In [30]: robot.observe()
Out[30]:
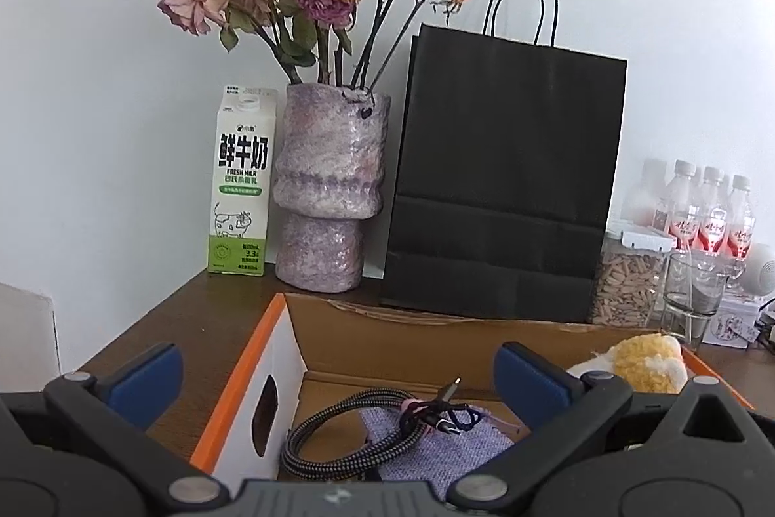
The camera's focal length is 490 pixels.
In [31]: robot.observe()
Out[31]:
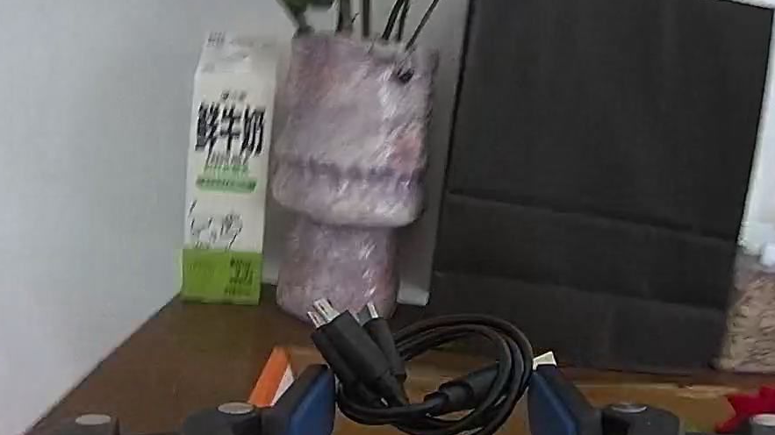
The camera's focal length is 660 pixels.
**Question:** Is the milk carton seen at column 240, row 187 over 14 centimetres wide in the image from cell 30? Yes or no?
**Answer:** No.

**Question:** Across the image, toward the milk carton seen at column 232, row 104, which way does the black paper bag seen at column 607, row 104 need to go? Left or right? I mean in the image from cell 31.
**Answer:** left

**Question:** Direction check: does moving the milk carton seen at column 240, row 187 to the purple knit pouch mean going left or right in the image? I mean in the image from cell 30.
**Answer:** right

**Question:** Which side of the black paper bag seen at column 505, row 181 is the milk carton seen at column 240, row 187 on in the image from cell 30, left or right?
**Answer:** left

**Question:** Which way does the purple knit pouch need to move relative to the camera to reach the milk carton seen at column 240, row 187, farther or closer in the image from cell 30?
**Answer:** farther

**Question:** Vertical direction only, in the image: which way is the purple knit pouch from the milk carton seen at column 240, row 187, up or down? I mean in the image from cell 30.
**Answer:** down

